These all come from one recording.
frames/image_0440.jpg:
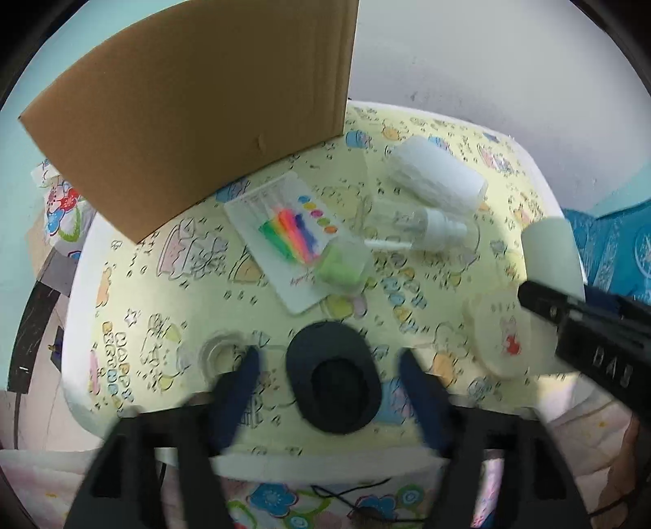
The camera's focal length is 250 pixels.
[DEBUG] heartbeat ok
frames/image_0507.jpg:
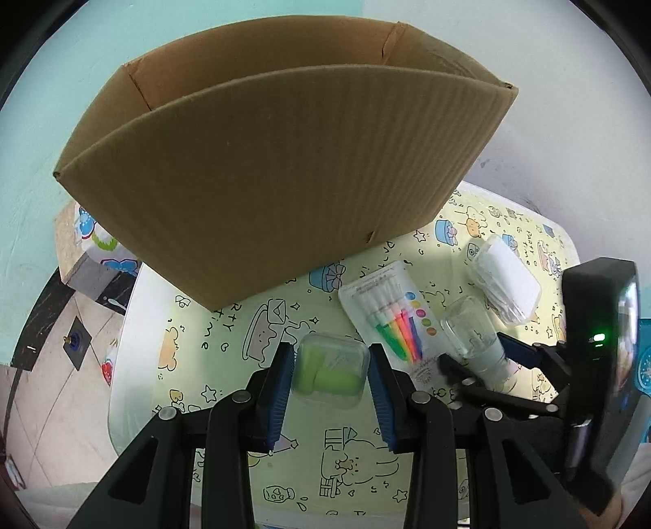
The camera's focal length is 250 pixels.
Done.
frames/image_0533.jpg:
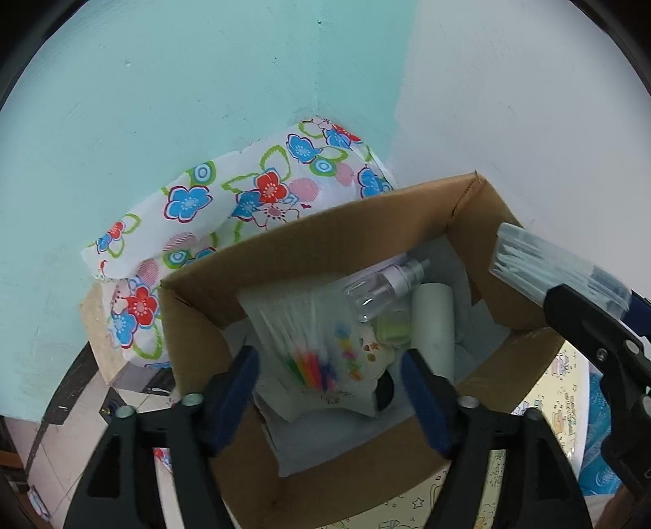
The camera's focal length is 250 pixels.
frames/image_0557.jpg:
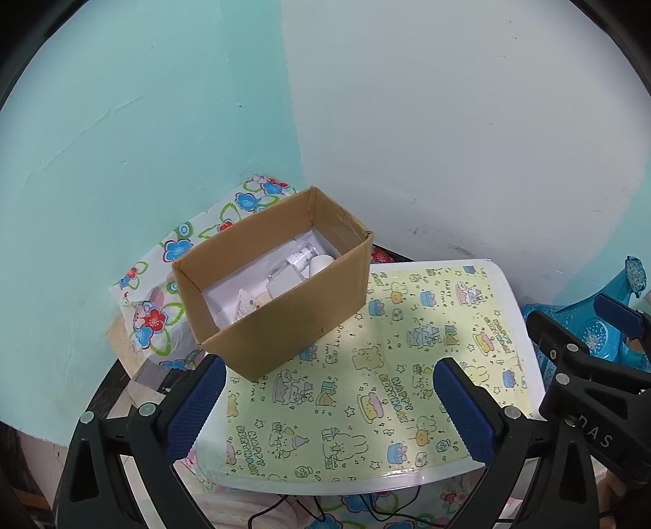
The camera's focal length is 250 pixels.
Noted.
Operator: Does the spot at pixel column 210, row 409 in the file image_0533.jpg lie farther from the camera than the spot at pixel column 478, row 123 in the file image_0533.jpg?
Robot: no
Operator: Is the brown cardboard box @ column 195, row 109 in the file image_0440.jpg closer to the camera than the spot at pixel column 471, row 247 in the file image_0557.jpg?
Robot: yes
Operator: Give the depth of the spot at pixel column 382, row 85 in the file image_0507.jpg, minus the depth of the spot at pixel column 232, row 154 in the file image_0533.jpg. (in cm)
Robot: -33.6 cm
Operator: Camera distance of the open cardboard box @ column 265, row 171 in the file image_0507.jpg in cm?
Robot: 8.7 cm
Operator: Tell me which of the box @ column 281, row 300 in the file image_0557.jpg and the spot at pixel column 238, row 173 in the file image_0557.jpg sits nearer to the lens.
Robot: the box @ column 281, row 300 in the file image_0557.jpg
